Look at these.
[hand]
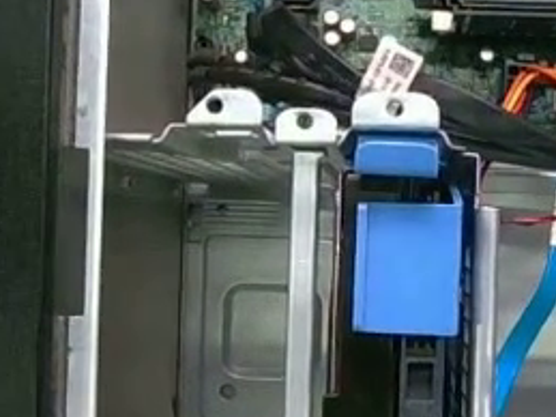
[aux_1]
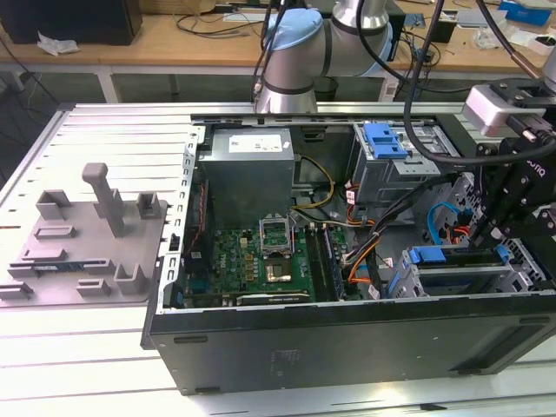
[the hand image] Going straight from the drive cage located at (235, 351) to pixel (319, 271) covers 0.160 m.
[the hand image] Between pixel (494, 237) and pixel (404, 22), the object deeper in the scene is pixel (404, 22).
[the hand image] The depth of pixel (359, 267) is 0.169 m.
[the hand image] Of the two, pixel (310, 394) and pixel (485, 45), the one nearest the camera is pixel (310, 394).
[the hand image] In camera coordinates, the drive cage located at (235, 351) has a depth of 0.331 m.
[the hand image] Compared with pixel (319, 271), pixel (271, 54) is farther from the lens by 0.102 m.
